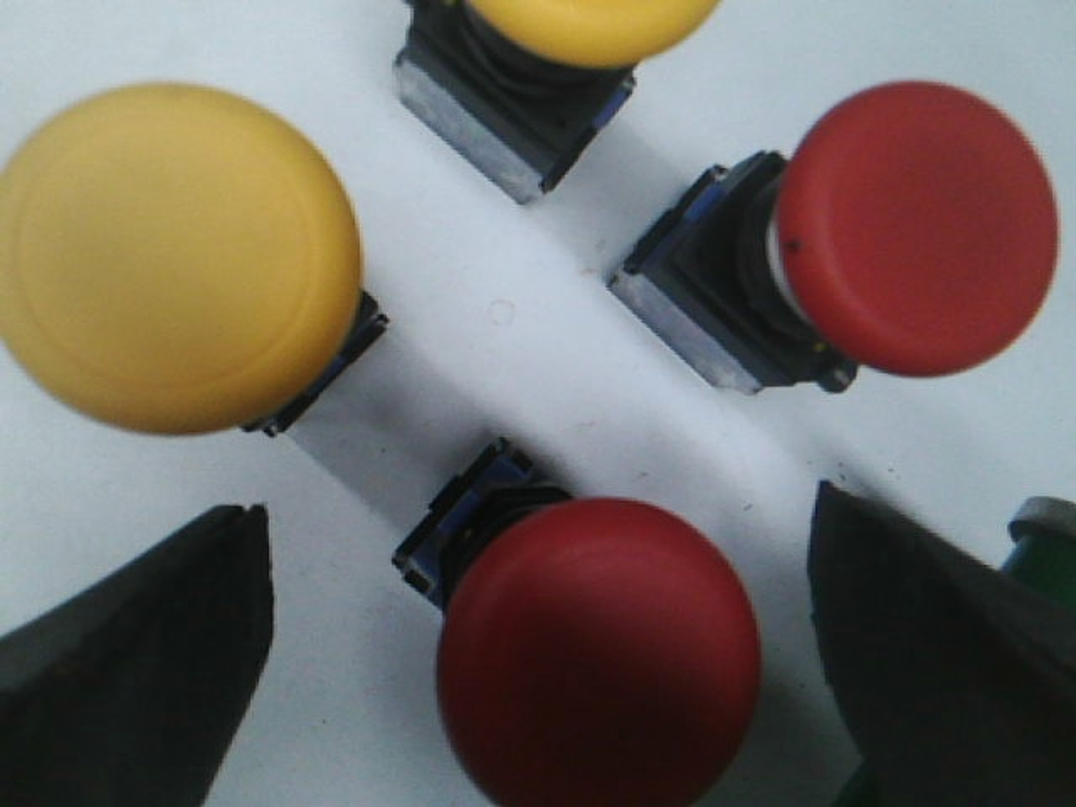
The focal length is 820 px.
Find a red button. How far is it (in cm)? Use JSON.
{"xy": [917, 214], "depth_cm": 10.4}
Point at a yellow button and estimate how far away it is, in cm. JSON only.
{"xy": [180, 256], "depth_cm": 8.6}
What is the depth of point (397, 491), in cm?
16.4
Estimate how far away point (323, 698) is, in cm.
16.0
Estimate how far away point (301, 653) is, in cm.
16.0
